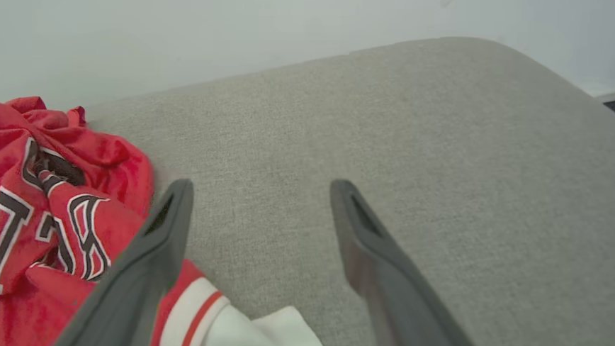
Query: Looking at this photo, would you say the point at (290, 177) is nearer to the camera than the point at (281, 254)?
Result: no
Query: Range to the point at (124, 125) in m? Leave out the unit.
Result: 0.336
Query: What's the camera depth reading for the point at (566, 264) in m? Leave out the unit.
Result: 0.204
